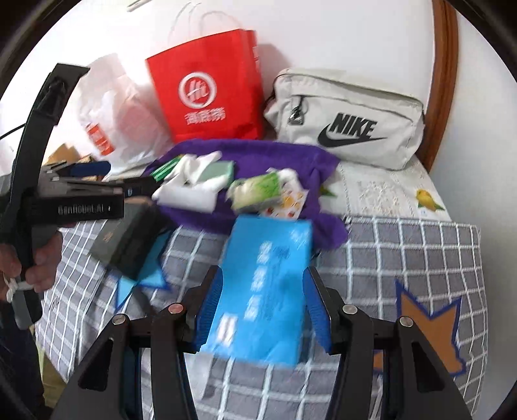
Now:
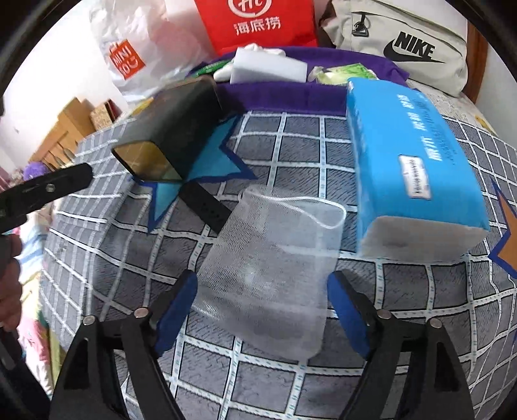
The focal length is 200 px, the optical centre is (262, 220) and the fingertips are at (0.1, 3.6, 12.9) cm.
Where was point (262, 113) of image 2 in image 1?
[187, 231]
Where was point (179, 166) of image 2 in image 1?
[131, 272]
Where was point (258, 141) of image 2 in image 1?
[177, 263]
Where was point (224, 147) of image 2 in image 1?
[159, 261]
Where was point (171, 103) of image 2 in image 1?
[123, 227]
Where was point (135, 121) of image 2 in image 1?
[102, 236]
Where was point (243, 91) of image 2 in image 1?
[173, 213]
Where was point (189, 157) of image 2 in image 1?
[138, 265]
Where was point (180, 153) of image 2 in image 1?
[132, 262]
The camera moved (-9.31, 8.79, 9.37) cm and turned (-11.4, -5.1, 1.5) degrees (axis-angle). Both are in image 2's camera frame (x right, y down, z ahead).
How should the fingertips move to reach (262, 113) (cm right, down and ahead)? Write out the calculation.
Match in image 1: (187, 231)
Lens distortion: too large to triangulate
Depth by eye: about 21.5 cm
Right of the camera: about 0.0 cm
Down from the camera: about -12.7 cm
From the fingertips = (right, down, depth) - fingertips = (0.0, -12.7, 21.5) - (0.1, 3.6, 12.9) = (-0.1, -16.3, 8.6) cm
Between the fingers? no
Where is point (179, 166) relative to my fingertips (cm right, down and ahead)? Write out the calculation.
Match in image 1: (131, 272)
Lens distortion: too large to triangulate
Depth by eye: about 17.3 cm
Right of the camera: about -7.9 cm
Down from the camera: about -5.0 cm
From the fingertips = (right, down, depth) - fingertips = (-7.9, -5.0, 17.3) - (0.1, 3.6, 12.9) = (-8.0, -8.6, 4.4) cm
Between the fingers? no
